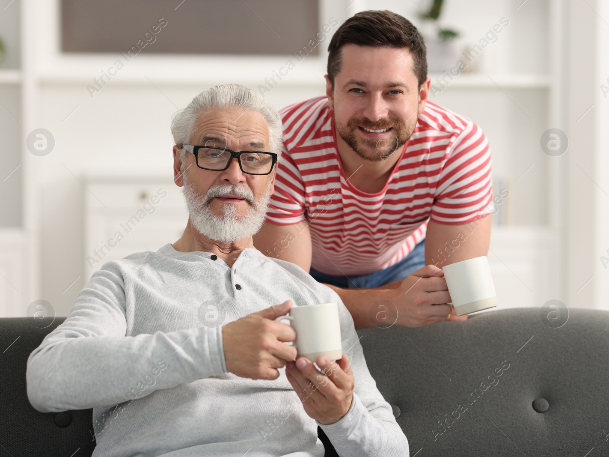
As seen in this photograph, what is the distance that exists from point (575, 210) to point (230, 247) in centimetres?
289

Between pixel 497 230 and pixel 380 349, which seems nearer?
pixel 380 349

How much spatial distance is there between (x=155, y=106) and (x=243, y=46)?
65cm

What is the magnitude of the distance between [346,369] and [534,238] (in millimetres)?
2893

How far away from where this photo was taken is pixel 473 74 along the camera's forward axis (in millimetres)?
3792

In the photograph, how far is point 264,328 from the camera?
1002 millimetres

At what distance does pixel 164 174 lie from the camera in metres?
3.32

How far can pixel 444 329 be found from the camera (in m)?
1.50

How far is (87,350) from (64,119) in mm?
2850

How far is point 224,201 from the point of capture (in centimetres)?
139

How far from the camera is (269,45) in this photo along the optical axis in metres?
3.67

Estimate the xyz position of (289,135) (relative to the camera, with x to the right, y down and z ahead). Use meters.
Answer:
(-0.04, -0.27, 1.73)

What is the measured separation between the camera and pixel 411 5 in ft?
12.5

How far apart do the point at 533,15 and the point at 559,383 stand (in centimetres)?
320

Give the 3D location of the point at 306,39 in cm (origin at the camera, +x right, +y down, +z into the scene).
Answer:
(1, -117, 369)

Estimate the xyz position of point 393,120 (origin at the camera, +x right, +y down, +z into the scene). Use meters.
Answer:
(0.23, -0.28, 1.55)

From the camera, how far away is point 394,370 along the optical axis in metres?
1.45

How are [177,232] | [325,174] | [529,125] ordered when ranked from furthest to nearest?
[529,125] > [177,232] > [325,174]

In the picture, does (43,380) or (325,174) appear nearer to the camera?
(43,380)

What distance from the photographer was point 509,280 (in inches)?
141

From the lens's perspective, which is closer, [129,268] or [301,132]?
[129,268]

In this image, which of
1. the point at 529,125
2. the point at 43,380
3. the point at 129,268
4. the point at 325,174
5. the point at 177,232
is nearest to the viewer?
the point at 43,380

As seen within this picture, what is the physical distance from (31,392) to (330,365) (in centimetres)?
52
